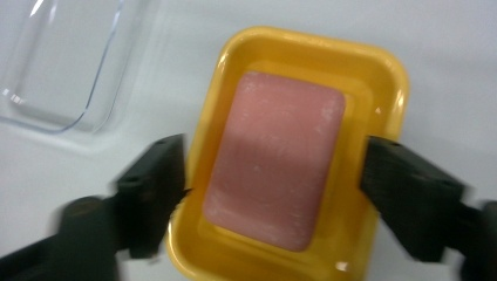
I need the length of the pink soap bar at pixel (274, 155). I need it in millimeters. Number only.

76

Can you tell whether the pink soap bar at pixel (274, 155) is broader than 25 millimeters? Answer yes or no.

yes

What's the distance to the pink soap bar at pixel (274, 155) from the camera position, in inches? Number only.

4.6

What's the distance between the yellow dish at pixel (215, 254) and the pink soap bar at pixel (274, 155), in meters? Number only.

0.063

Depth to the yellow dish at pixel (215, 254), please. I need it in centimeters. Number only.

13.3

